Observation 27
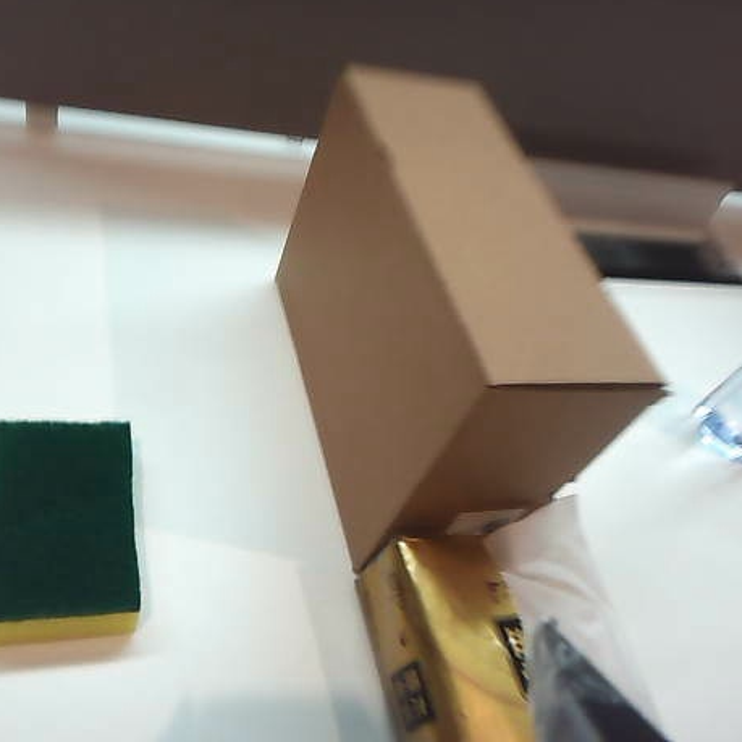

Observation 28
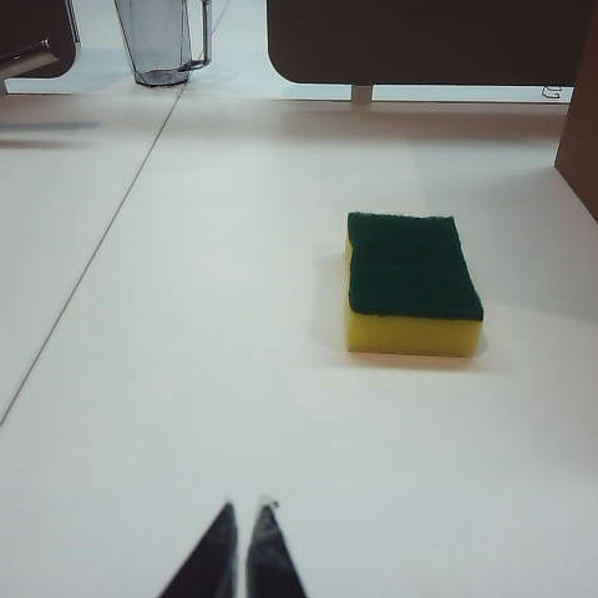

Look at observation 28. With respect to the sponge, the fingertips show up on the left side of the frame.
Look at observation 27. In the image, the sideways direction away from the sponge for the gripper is right.
